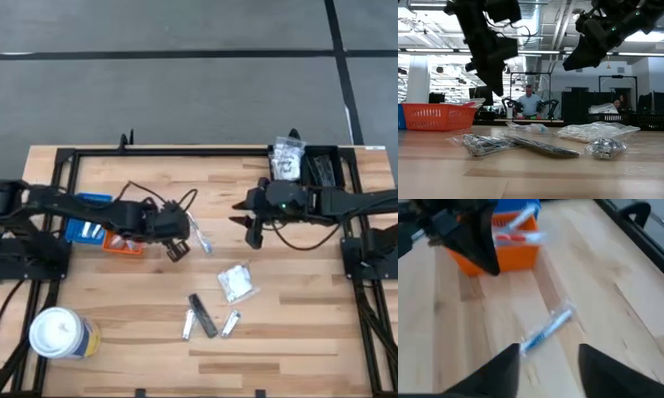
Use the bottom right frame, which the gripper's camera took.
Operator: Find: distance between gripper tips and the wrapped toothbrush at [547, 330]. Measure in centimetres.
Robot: 19.7
